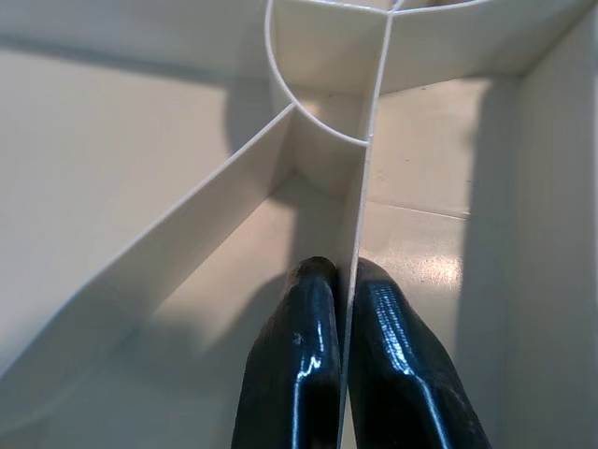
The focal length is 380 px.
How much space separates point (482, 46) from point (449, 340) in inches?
3.63

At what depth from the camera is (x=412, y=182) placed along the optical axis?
0.388ft

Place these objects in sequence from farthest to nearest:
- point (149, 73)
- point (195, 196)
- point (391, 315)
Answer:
point (149, 73), point (195, 196), point (391, 315)

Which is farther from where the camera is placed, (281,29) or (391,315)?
(281,29)

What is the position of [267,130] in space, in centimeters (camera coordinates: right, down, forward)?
(-0.9, -2.4, 9.8)

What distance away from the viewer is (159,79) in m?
0.137

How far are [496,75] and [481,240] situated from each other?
0.202ft

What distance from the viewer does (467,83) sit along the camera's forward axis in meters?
0.130

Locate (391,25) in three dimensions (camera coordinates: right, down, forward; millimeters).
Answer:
(25, -56, 106)

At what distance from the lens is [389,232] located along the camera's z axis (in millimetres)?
115

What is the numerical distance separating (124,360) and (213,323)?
0.027m

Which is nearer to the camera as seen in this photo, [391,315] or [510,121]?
[391,315]

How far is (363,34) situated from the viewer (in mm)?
110

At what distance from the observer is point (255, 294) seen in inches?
4.43

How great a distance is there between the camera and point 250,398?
0.063 m

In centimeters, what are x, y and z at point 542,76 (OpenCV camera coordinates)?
(7.8, -4.8, 12.2)

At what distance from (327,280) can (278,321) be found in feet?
0.048

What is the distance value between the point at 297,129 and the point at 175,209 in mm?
38

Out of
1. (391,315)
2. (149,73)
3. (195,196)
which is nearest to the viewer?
(391,315)

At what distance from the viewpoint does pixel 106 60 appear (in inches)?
5.67

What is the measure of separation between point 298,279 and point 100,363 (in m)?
0.072

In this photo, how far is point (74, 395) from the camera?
109 mm

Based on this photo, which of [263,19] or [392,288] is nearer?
[392,288]
